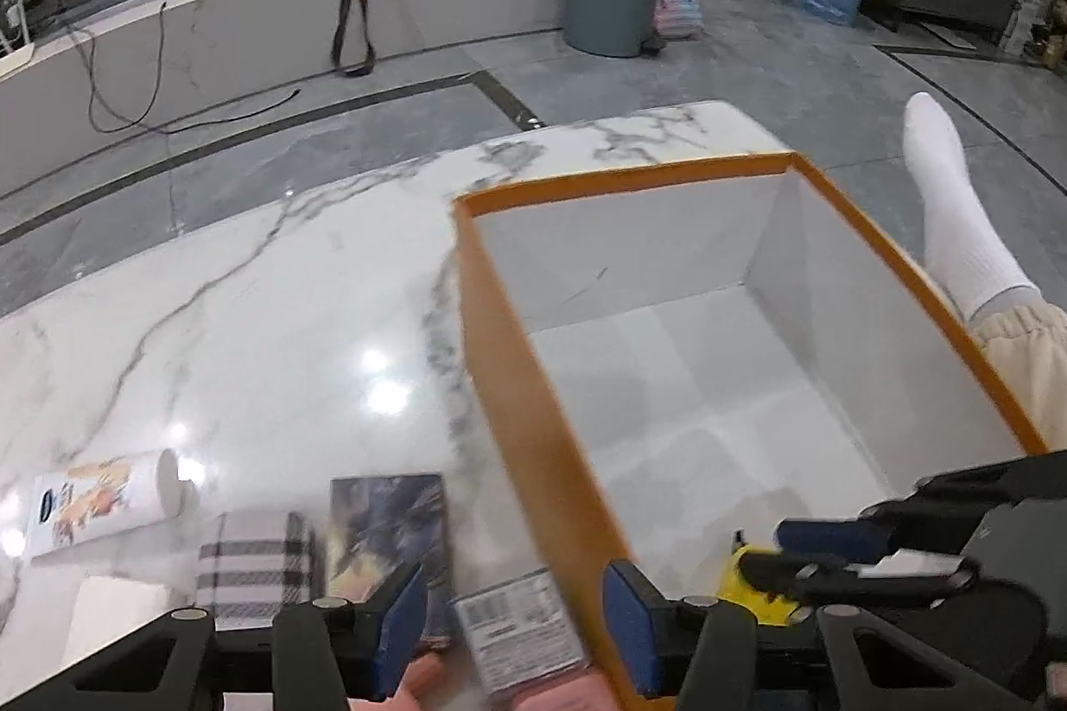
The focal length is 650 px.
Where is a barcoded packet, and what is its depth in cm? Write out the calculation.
Location: (519, 628)
Opposite edges: (471, 654), (569, 614)
Size in pixels = √((569 - 471)² + (654 - 614)²) = 106 px
Real size ≈ 4.2 cm
Distance = focal length × real size / size in pixels = 650 × 4.2 / 106 = 25.8 cm
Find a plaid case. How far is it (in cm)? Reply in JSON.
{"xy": [256, 568], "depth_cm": 28.4}
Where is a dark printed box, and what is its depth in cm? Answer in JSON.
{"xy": [385, 529], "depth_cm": 29.6}
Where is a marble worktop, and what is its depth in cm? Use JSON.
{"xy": [182, 330], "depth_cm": 39.5}
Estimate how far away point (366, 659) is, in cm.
9.8
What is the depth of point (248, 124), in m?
1.28
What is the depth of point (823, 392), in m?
0.38
